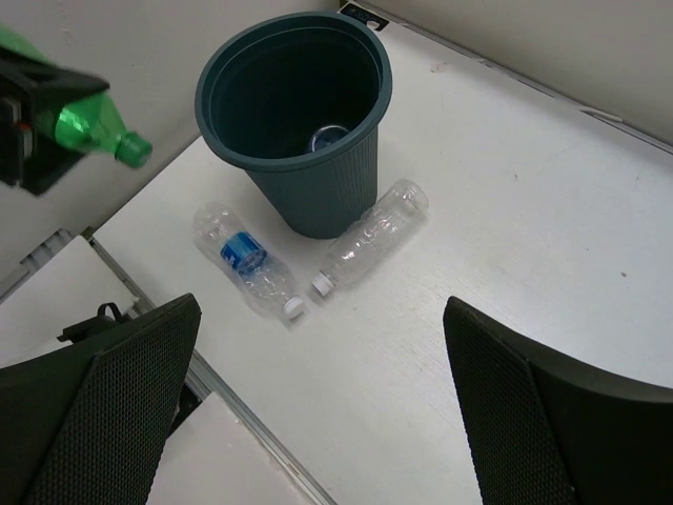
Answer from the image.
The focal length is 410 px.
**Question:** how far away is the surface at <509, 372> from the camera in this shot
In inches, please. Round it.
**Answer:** Maybe 4 in.

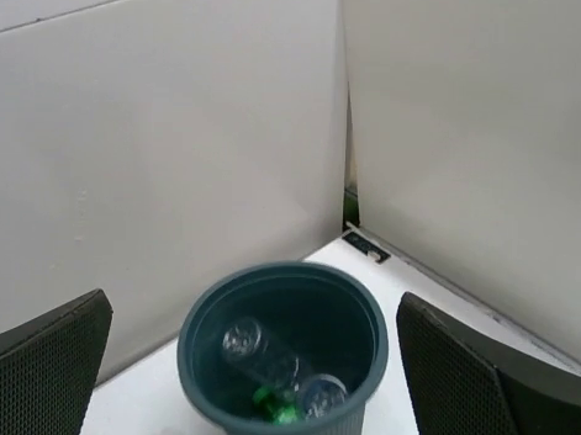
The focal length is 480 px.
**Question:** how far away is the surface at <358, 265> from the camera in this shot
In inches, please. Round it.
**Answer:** Maybe 37 in.

